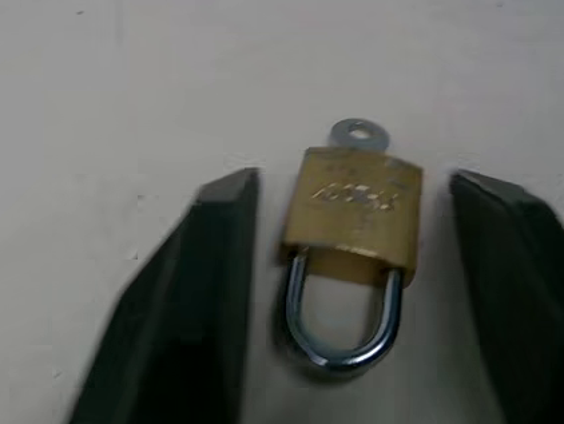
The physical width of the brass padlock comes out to 2.3 centimeters.
